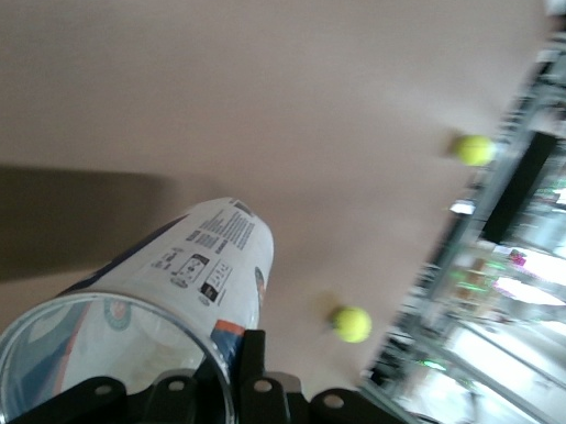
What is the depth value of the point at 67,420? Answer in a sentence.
I'd estimate 98 millimetres.
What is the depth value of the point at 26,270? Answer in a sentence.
I'd estimate 259 millimetres.
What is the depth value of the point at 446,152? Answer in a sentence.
I'd estimate 892 millimetres.
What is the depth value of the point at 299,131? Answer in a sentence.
I'd estimate 427 millimetres.
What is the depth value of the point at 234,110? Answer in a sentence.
I'd estimate 338 millimetres.
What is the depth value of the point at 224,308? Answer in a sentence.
I'd estimate 143 millimetres.
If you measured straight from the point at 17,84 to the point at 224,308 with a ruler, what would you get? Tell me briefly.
Roughly 161 millimetres.
